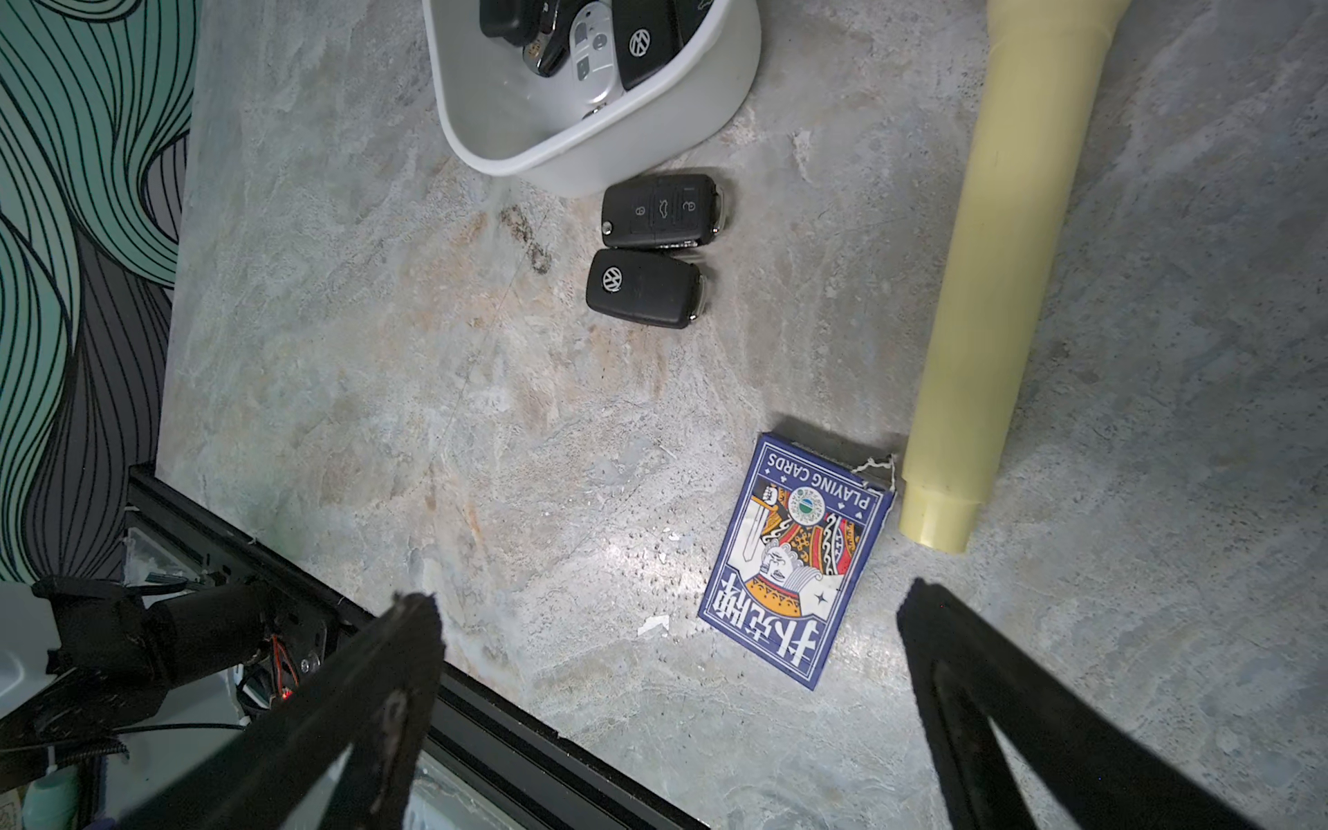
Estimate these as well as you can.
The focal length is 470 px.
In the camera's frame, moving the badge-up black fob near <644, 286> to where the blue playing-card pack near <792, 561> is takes 2.7 in to the right, 4.9 in down and 1.7 in back.
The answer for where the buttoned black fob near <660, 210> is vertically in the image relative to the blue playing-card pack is up.
